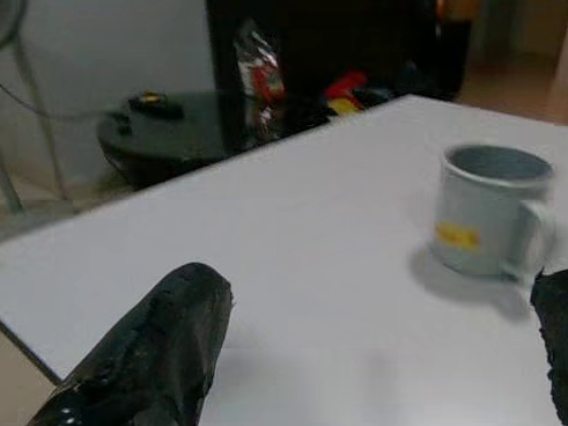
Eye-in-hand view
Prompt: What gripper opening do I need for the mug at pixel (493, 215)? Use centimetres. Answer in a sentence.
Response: Width-wise, the mug at pixel (493, 215) comes in at 7.3 cm.

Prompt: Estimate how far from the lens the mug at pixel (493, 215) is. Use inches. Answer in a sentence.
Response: The camera sees the mug at pixel (493, 215) at a depth of 11.8 in.

